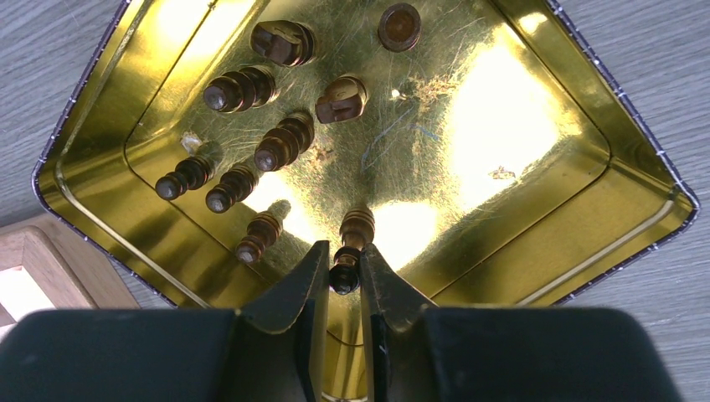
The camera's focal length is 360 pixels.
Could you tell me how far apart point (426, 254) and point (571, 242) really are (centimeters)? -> 6.5 cm.
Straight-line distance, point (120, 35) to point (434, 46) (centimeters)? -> 11.1 cm.
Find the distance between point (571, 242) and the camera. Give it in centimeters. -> 14.5 cm.
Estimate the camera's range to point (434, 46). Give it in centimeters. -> 14.5 cm.
